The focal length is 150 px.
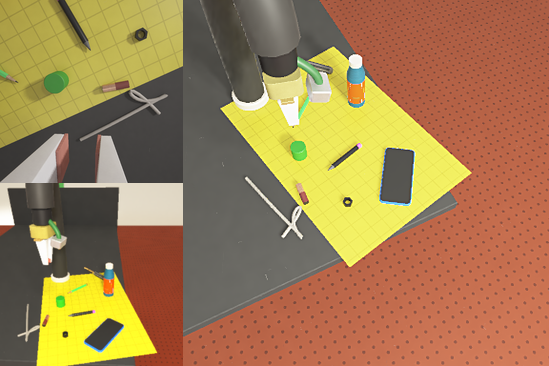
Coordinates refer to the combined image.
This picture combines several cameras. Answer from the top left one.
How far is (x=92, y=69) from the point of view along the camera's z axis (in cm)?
28.8

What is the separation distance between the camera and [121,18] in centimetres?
26.1

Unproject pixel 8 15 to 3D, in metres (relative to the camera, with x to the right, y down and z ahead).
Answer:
(-0.143, -0.131, 0.276)

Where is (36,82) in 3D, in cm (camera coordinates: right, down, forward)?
(-10.5, -1.7, 30.3)

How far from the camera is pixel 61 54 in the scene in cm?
28.5

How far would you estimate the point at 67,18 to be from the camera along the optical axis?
268 millimetres

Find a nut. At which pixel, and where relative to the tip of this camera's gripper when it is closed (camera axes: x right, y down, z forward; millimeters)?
[144, 34], offset (97, -127, 179)

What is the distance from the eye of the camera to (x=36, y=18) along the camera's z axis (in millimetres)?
273

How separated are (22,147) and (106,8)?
1.073 ft

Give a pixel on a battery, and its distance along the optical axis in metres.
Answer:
[115, 86], 0.278 metres

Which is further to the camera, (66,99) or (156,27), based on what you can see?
(66,99)

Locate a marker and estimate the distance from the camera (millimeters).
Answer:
(74,22), 258 millimeters

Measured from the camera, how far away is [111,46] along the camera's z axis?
27.4cm

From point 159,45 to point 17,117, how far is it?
31.3cm

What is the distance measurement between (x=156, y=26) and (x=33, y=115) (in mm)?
290

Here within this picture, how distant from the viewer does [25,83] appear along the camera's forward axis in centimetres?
30.5

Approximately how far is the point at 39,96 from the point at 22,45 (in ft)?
0.324

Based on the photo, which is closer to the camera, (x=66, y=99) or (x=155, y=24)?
(x=155, y=24)

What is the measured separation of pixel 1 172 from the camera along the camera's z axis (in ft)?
1.196

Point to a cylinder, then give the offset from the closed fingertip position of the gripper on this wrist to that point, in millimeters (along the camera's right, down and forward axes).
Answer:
[56,82], offset (-55, -44, 186)
